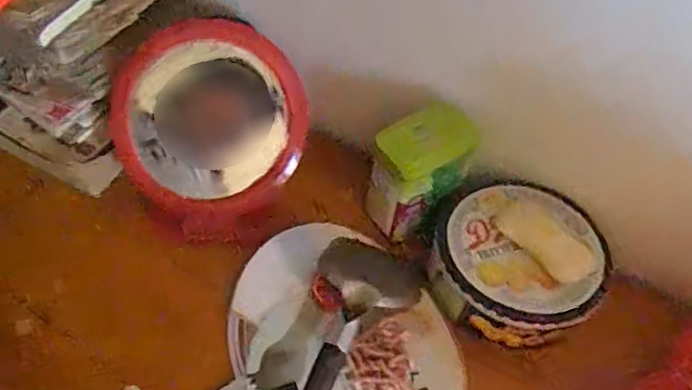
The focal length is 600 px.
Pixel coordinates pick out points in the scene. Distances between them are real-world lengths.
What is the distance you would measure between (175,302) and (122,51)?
0.887ft

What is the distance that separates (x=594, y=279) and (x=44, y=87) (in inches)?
22.26

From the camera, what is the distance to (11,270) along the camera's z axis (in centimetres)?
60.1

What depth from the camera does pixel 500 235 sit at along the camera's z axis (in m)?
0.600

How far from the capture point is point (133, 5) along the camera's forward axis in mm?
592

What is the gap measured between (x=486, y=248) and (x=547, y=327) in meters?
0.082

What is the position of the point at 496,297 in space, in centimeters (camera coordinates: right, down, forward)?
(12.6, 8.9, 56.5)

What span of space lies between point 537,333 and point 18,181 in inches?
21.90

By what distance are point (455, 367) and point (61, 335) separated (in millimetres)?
383

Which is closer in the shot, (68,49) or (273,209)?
(68,49)

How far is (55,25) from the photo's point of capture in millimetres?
539

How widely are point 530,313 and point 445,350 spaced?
8.0cm

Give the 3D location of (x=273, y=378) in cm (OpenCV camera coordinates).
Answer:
(-6.8, 16.5, 55.1)

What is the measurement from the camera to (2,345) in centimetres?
56.3

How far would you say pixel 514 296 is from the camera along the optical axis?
567 millimetres

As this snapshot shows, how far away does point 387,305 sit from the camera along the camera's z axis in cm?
55.7

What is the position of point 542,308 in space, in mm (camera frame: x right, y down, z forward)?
(163, 96, 563)

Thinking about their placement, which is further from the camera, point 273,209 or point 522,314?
point 273,209

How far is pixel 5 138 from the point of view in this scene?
661 millimetres

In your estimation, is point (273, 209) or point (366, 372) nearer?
point (366, 372)

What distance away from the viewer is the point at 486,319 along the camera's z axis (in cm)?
57.1
